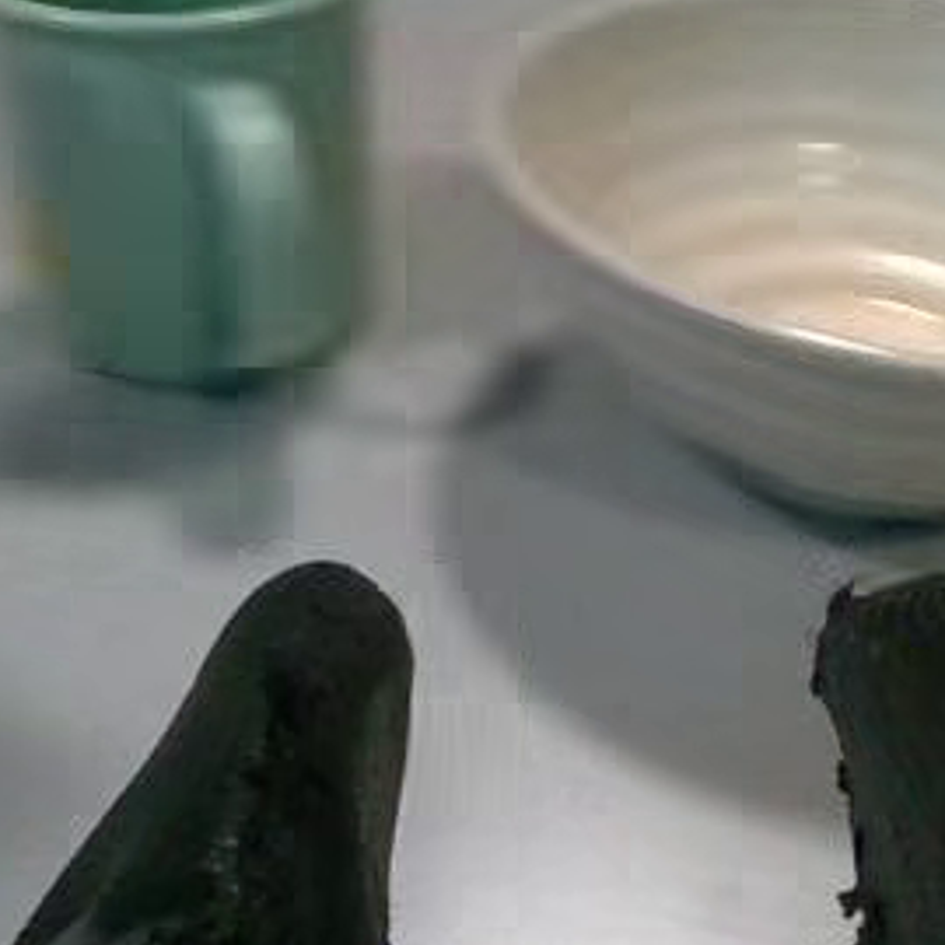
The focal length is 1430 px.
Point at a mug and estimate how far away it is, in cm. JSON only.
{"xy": [162, 120], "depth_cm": 25.4}
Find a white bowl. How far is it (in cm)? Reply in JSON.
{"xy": [943, 218], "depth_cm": 31.5}
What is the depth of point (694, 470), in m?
0.28
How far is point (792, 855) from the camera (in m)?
0.22
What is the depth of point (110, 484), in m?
0.28
